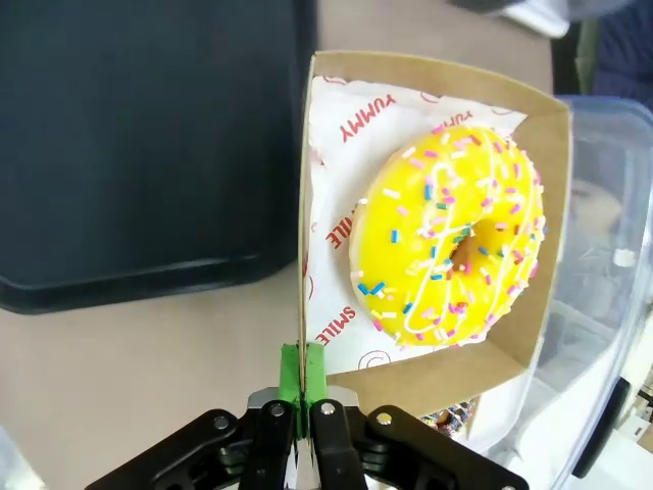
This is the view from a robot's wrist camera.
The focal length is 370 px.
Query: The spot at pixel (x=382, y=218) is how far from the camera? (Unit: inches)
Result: approx. 4.5 in
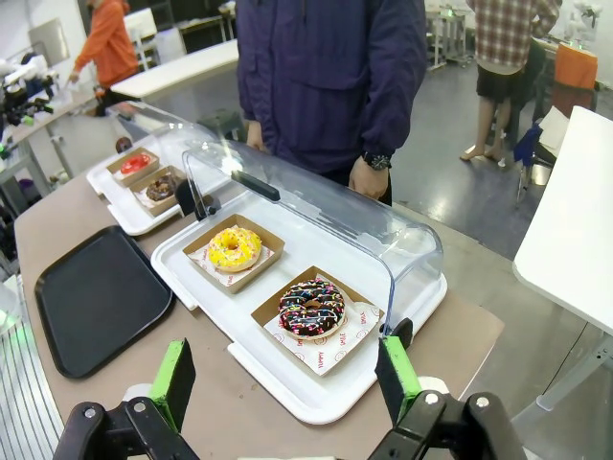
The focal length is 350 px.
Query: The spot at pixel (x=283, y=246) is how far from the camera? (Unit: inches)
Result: approx. 24.6 in
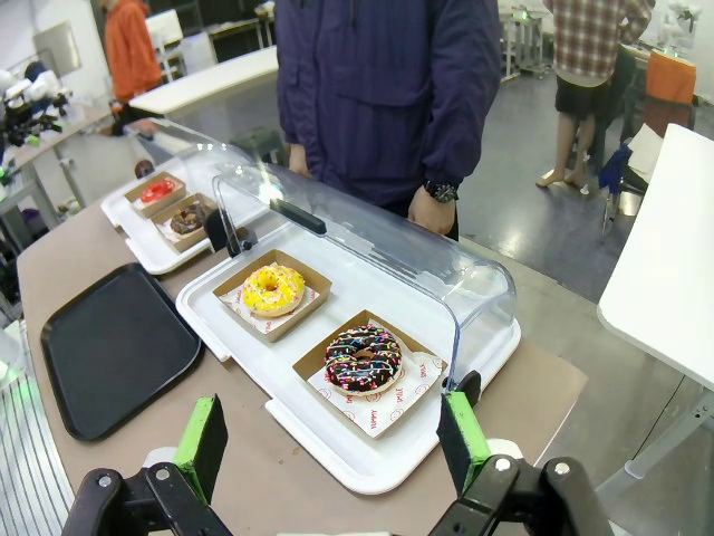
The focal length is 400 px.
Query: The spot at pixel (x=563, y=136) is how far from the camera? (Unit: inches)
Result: approx. 84.5 in
